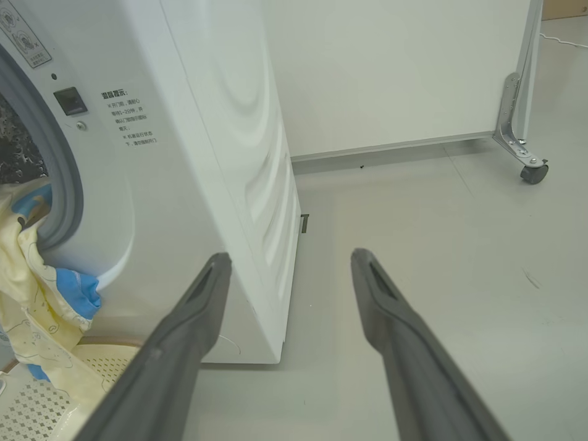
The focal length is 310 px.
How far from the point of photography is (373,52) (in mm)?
756

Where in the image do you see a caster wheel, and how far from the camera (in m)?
(533,172), 0.756 m

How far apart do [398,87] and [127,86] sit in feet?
2.444

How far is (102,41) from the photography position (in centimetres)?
21.2

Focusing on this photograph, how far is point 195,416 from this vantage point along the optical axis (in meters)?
0.484

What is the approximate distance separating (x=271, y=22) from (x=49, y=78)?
60.5 centimetres

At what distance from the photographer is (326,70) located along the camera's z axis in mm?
784

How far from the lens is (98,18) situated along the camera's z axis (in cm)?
20.4

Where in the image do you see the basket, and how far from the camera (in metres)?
[21,400], 0.470 metres

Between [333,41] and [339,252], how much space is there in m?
0.512

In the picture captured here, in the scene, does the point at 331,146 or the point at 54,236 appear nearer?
the point at 54,236

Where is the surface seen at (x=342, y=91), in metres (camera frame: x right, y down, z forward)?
(0.128, -0.343, 0.814)

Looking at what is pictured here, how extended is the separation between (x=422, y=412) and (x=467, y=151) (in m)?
1.046

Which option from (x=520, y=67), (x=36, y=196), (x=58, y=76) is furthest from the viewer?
(x=520, y=67)

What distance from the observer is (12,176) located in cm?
48.3

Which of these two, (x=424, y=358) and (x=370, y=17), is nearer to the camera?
(x=424, y=358)

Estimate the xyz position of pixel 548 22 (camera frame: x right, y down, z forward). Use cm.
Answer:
(155.0, -120.6, 179.4)

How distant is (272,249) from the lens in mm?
518

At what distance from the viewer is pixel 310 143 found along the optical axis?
2.973 feet
